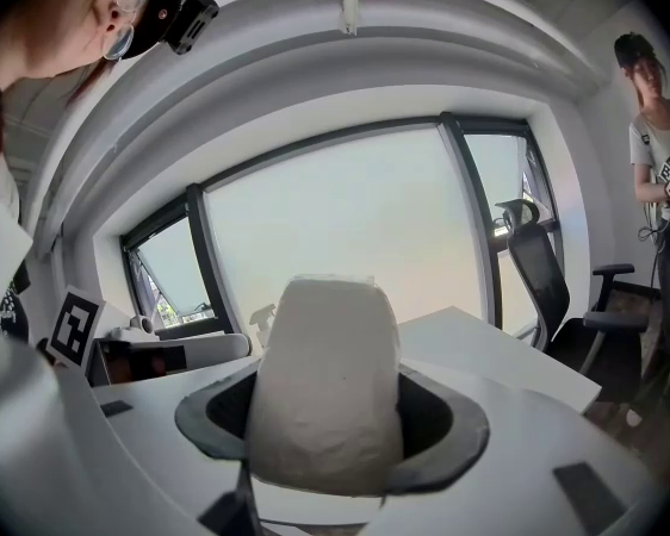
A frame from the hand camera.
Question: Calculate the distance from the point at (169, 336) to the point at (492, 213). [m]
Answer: Best guess: 2.468 m.

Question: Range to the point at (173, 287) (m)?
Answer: The point at (173, 287) sits about 1.198 m away.

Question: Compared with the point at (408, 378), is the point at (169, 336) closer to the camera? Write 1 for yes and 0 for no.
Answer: 0

